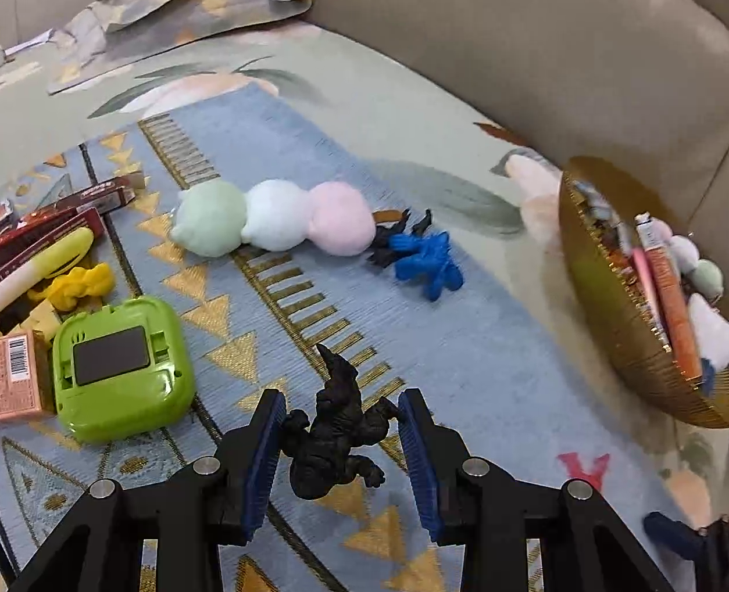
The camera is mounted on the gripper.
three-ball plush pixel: (274, 216)
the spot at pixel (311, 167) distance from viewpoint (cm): 25.3
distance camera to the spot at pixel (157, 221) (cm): 19.4
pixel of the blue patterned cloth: (285, 280)
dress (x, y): Not visible.
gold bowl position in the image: (628, 338)
